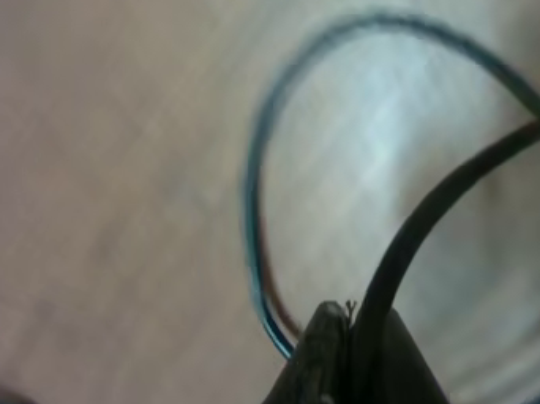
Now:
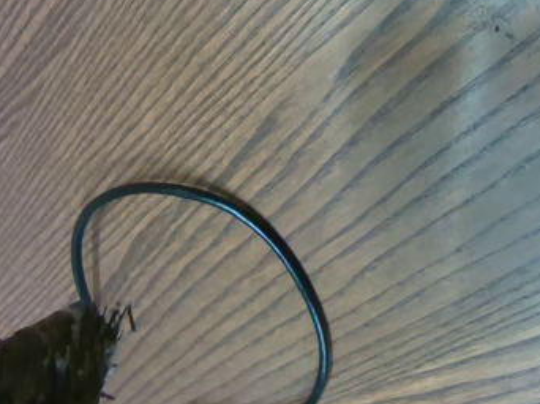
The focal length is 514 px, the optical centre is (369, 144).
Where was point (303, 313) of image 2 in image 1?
out of view
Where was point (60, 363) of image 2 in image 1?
on the gripper
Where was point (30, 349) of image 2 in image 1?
on the gripper
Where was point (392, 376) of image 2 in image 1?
out of view
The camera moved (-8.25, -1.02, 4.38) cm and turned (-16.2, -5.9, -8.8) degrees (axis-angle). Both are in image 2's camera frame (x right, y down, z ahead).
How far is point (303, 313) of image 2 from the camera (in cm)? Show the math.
Same point in image 1: out of view, so can't triangulate
Depth ≈ 22.3 cm
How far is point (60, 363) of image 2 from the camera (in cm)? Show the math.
Same point in image 1: it moves with the camera, so can't triangulate
Depth ≈ 7.9 cm
